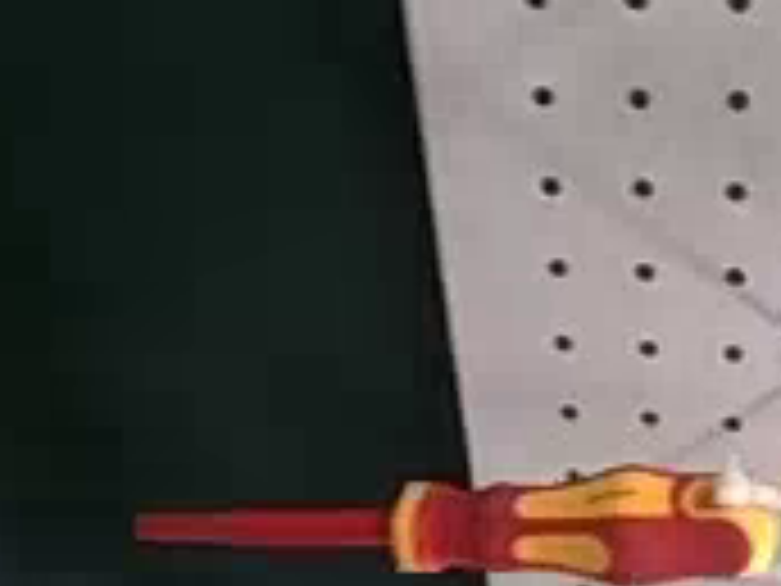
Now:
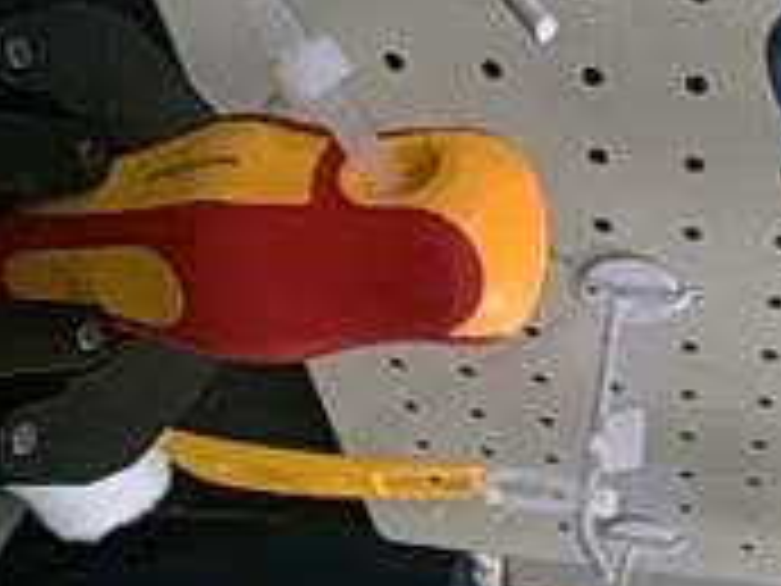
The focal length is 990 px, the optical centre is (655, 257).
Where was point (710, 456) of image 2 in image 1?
out of view
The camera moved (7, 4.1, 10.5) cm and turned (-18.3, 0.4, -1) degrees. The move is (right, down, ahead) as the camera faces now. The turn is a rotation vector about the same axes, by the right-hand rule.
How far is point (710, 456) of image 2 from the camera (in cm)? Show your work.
Same point in image 1: out of view, so can't triangulate
Depth ≈ 40.2 cm
